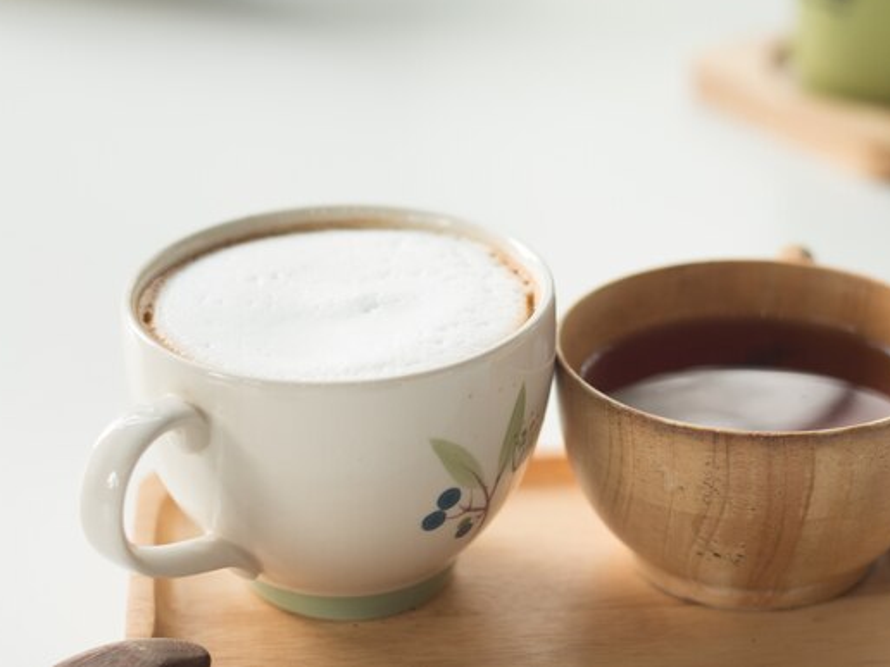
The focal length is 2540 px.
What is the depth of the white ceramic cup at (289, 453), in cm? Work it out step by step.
Edge pixels: (101, 435), (540, 435)
Real size ≈ 10.0 cm
Size in the image = 540 − 101 = 439 px
Distance = focal length × real size / size in the image = 2540 × 10.0 / 439 = 57.9 cm
